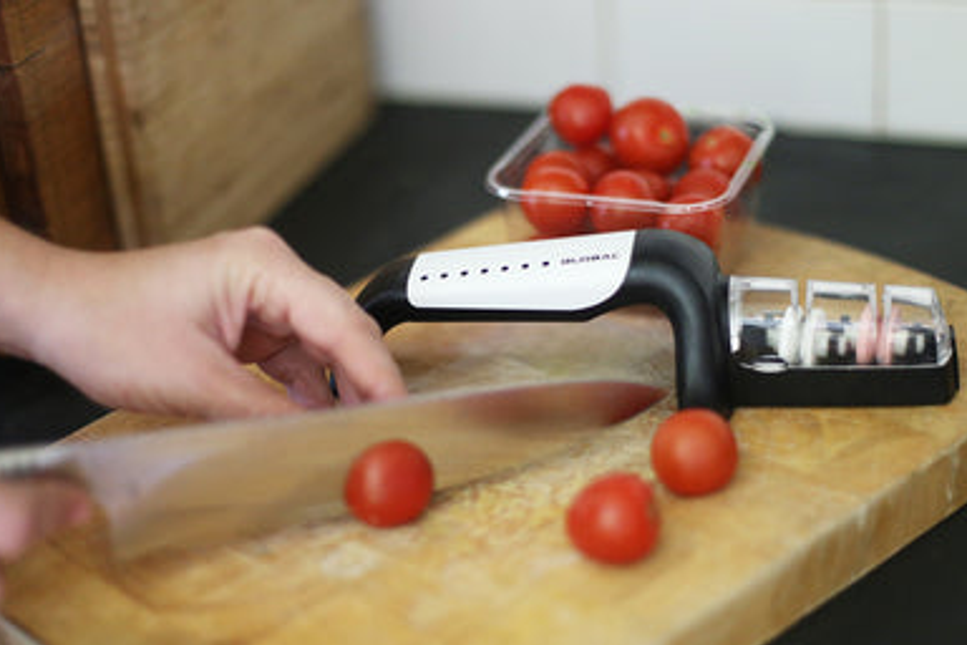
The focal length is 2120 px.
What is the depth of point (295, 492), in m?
0.702
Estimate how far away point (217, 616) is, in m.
0.673
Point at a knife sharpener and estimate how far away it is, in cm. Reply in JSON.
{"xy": [701, 316], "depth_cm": 73.6}
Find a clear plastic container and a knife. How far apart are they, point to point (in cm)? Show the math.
Clear plastic container: at (696, 122), depth: about 92.3 cm
Knife: at (311, 457), depth: about 69.8 cm
Gap across the image: about 20.4 cm
Depth gap = 92.3 - 69.8 = 22.5 cm
Distance = sqrt(gap across the image^2 + depth gap^2) = sqrt(20.4^2 + 22.5^2) = 30.4 cm
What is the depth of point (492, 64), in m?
1.099
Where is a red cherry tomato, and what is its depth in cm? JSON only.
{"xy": [389, 485], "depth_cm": 69.2}
